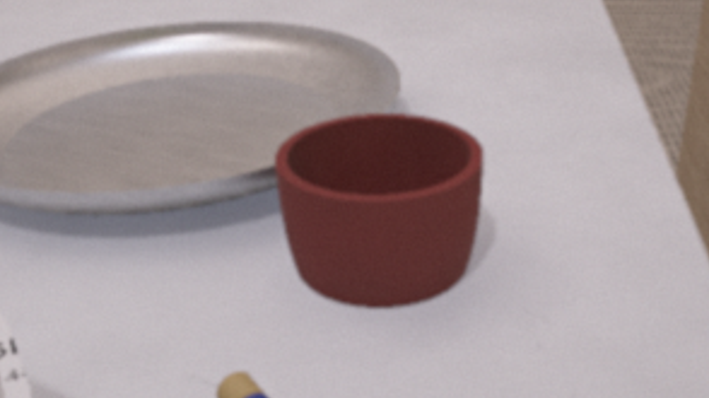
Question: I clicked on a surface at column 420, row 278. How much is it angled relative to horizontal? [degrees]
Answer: approximately 81°

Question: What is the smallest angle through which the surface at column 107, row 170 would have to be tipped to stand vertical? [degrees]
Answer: approximately 90°

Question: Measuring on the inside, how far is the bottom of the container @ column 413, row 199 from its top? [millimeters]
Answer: approximately 33 mm

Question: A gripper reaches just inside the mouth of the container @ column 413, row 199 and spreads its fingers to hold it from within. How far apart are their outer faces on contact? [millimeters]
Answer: approximately 58 mm

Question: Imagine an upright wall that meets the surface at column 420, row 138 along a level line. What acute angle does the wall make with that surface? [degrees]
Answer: approximately 1°

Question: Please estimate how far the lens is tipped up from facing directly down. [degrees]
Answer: approximately 62°

